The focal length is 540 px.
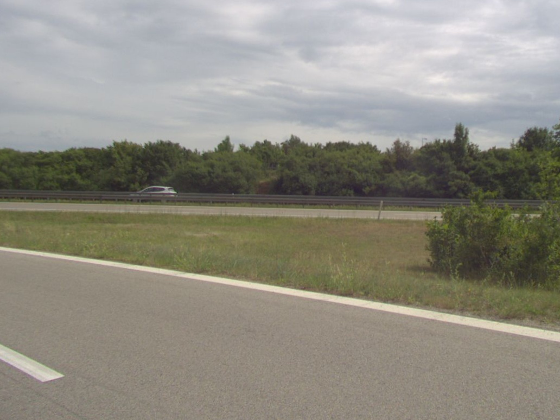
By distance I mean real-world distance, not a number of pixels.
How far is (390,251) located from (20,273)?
1351cm

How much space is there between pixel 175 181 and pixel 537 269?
5285 cm

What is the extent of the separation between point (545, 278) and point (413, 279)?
10.5 feet

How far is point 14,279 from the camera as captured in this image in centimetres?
938

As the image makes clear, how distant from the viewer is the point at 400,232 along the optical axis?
24.8m

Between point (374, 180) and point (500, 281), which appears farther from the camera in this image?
point (374, 180)

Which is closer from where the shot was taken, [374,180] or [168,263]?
[168,263]

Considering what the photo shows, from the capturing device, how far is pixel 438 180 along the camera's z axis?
190 feet

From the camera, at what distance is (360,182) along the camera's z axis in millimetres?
58895

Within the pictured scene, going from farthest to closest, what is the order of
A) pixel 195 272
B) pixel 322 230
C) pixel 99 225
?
pixel 99 225, pixel 322 230, pixel 195 272

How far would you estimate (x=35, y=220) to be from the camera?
29.7 m

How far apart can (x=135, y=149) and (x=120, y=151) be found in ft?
6.76

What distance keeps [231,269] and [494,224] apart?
7.53m

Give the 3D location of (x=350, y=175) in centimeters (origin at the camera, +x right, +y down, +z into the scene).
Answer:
(813, -382, 6130)

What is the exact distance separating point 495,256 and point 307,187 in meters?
45.3

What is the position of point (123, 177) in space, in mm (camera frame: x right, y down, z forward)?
(-17421, -3619, 63079)

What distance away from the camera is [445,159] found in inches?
2273

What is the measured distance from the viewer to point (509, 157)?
5882 cm

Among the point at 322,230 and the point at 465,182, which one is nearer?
the point at 322,230

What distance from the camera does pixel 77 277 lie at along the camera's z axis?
955cm

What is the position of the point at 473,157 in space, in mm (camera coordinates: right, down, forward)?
(22251, -5832, 60235)

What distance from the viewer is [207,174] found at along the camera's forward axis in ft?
201

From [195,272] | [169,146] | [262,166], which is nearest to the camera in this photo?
[195,272]
